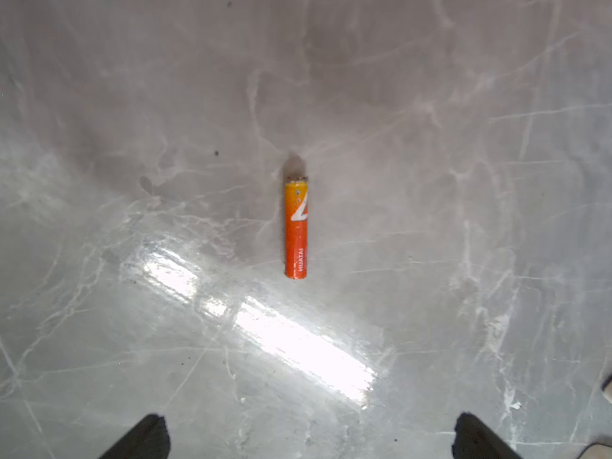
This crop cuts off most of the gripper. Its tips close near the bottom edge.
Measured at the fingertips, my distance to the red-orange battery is 7.5 centimetres.
